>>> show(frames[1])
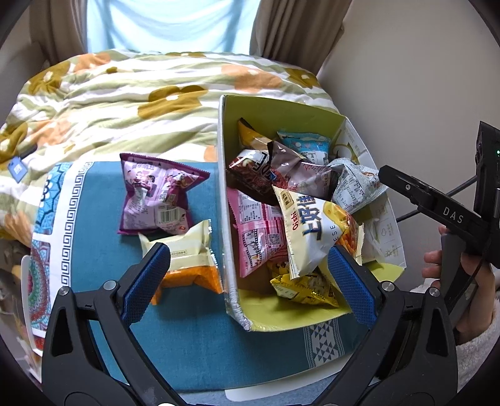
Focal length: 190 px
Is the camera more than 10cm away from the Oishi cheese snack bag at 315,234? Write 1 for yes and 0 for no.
1
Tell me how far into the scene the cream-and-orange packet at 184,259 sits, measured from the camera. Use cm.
about 21.1cm
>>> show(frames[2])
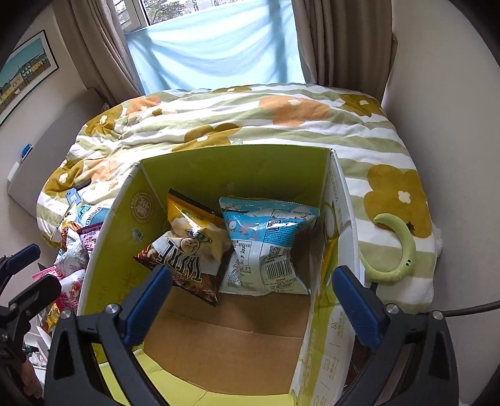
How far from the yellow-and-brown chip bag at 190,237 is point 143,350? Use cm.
about 19.4cm
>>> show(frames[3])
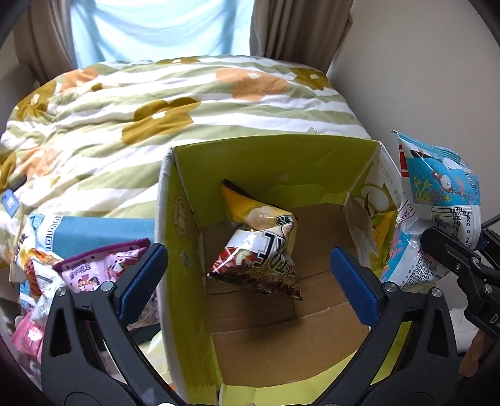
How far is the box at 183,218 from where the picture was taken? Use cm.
about 17.1cm
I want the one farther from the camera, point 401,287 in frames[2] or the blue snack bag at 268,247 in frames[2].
point 401,287 in frames[2]
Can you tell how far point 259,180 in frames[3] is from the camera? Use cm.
about 20.8cm
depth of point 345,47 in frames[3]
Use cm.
about 78.7cm
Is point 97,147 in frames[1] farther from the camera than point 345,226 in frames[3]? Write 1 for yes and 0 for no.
1
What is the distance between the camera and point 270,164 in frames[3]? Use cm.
about 19.4cm
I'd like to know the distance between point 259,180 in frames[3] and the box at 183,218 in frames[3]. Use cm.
about 8.9cm
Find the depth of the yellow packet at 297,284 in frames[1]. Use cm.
about 17.9cm
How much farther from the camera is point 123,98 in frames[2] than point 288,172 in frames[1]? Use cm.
77.9cm
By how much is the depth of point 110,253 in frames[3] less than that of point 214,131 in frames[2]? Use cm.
54.7cm
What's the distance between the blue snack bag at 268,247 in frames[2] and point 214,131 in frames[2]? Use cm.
about 64.3cm
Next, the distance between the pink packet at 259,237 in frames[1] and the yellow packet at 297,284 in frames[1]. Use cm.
about 7.0cm
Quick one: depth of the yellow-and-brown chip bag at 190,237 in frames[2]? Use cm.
about 19.2cm
